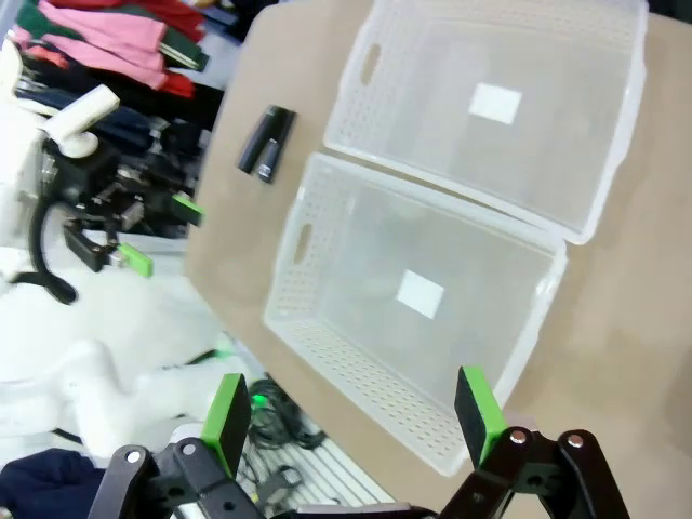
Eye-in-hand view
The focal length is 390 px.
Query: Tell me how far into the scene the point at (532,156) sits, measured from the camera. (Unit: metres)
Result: The distance from the camera to the point at (532,156) is 0.327 metres.
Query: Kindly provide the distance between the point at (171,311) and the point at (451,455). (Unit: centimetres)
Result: Taking depth into account, the point at (171,311) and the point at (451,455) are 176.5 centimetres apart.
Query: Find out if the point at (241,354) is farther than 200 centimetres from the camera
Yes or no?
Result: No
